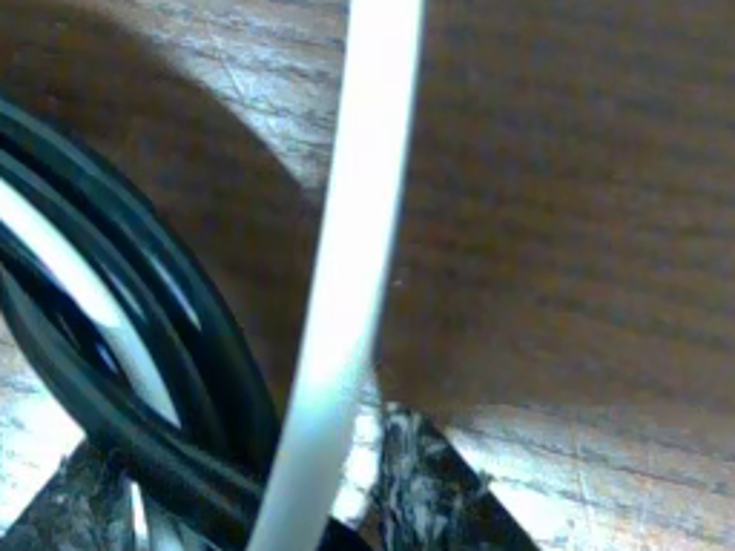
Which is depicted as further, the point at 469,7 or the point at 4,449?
the point at 4,449

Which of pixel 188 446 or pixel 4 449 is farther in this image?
pixel 4 449

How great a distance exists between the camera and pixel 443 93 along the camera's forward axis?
9.7 centimetres

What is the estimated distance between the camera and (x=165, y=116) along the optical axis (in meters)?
0.100

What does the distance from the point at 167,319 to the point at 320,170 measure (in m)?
0.023

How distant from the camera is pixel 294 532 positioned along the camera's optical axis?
0.087m

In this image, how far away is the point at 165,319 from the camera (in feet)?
0.302

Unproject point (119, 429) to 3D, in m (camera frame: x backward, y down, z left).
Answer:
(-0.089, 0.015, 0.024)

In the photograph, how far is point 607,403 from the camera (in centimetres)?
10.6

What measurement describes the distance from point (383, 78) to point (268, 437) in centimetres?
3.9

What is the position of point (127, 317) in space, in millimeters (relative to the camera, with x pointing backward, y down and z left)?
(-90, 4, 24)

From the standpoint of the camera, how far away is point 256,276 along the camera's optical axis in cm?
10.5

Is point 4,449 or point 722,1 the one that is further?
point 4,449

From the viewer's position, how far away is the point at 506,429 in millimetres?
108

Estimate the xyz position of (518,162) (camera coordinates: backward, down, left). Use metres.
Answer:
(-0.099, -0.012, -0.015)

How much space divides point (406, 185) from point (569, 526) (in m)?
0.043

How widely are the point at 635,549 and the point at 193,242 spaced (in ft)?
0.195

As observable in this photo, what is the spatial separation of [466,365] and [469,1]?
0.129 feet

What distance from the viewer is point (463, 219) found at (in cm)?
10.1

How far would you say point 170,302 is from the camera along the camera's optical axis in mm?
92

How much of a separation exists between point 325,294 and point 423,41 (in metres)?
0.028
